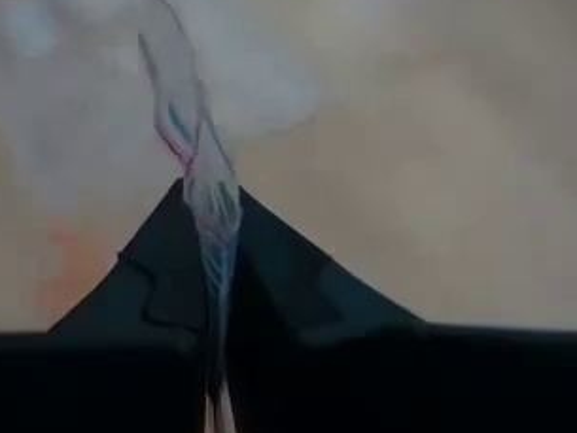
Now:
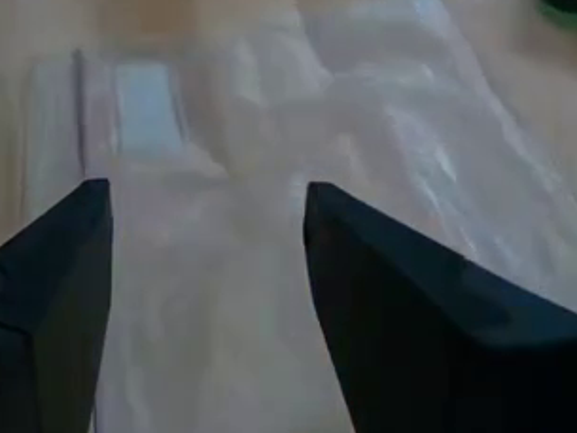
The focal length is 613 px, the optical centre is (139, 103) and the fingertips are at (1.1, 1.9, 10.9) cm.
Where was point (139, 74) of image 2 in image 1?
[19, 5]
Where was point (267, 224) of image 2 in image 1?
[123, 79]
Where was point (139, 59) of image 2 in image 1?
out of view
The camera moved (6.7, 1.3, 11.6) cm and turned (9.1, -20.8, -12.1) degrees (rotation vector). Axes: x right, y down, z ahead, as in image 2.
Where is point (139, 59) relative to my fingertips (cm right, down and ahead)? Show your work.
In image 1: out of view, so can't triangulate
Depth by eye ≈ 25.5 cm
Right of the camera = (x - centre x) · depth / focal length = (139 - 139) · 25.5 / 613 = 0.0 cm
Down from the camera = (y - centre y) · depth / focal length = (59 - 103) · 25.5 / 613 = -1.8 cm
Offset = (right, down, depth) - fingertips = (0.0, -1.8, 25.5) - (1.1, 1.9, 10.9) = (-1.1, -3.7, 14.6) cm
Would the fingertips close on that exact spot? no
